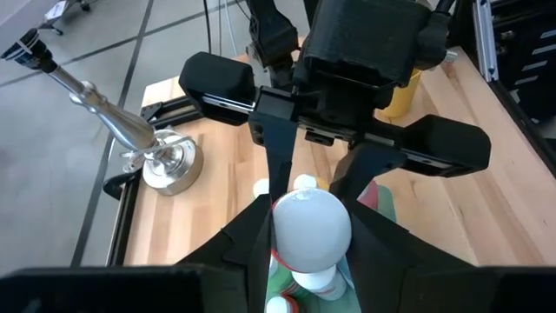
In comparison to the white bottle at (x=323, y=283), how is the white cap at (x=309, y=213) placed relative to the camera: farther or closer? Closer.
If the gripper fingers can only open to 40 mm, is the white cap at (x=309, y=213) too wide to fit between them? No.
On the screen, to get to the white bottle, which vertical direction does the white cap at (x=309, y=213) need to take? Down.
